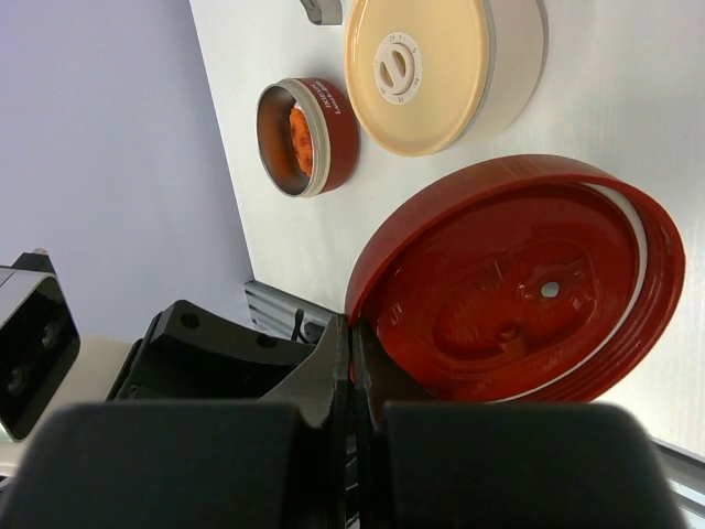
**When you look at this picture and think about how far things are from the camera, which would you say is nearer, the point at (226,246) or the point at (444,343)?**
the point at (444,343)

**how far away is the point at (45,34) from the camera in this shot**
~54.6 cm

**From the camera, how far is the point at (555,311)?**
~16.0 cm

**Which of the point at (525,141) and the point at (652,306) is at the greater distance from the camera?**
the point at (525,141)

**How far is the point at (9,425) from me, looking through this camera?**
~13.4 cm

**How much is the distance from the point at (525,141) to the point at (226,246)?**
~57.5 cm

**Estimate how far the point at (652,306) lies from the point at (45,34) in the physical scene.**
~71.1 cm

